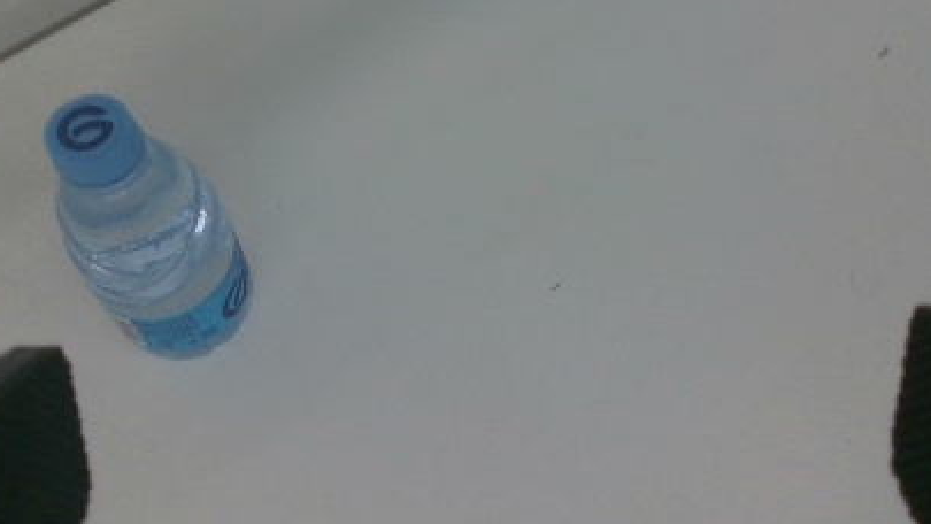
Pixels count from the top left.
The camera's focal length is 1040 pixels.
Input: Give the along-axis distance from the fingertip plane to the bottle near 152,244. [metres]
Output: 0.277
Input: would 0.5 m of forward travel leave the gripper short of the blue cap near 90,136
Output: no
Input: What's the left-right separation from the fingertips to the bottle near 152,244? [metres] Count left as positive.
Output: 0.121
Input: Does the end effector have to travel left to line up with the blue cap near 90,136?
Output: yes
